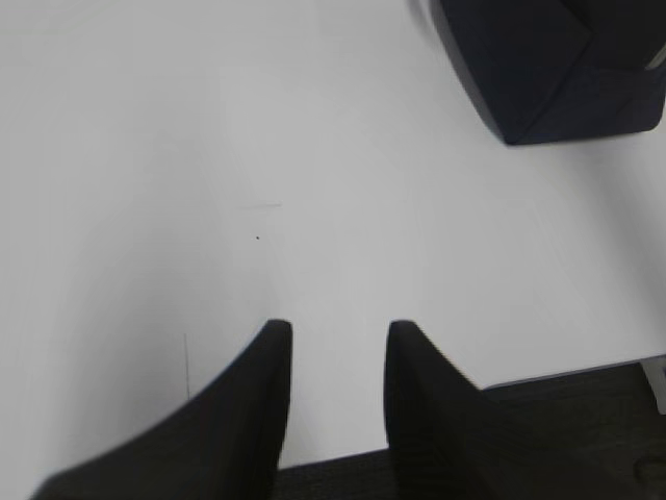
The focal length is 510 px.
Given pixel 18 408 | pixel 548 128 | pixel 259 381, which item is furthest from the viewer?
pixel 548 128

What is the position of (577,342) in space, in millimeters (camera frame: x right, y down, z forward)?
(167, 75, 353)

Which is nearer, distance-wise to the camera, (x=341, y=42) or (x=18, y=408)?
(x=18, y=408)

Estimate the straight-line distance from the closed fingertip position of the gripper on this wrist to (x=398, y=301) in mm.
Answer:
247

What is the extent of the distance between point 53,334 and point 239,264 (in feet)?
0.422

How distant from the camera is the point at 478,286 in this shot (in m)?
0.371

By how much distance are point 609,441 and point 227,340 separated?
0.971 meters

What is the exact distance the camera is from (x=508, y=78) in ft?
1.366

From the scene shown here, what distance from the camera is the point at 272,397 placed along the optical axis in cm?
8.9

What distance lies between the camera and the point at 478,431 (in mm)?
73

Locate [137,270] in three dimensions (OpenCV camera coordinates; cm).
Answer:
(-13.9, 2.7, 36.6)

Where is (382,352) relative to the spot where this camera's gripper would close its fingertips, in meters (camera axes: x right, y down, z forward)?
(0.031, 0.049, 0.224)

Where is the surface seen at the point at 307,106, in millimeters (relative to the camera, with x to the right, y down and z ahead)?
(-23, -111, 451)

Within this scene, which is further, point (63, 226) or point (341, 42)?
point (341, 42)

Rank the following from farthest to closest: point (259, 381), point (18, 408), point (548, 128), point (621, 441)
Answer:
point (621, 441) > point (548, 128) > point (18, 408) > point (259, 381)

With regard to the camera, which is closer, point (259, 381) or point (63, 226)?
point (259, 381)

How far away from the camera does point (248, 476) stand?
6.4 centimetres

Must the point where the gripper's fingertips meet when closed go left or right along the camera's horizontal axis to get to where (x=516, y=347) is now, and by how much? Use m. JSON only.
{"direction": "right", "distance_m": 0.122}

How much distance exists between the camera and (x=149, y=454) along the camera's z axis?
0.063 metres

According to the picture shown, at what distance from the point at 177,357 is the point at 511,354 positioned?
0.222 m

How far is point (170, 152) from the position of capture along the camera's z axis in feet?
1.374

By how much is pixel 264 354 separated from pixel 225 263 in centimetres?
28.4

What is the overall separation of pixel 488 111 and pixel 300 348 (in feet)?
0.884

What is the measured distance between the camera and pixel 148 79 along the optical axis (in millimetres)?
458

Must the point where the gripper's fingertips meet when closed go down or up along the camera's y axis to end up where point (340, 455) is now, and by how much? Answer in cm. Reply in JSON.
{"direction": "down", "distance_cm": 10.3}

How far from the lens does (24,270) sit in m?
0.362

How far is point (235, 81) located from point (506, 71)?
0.232 m
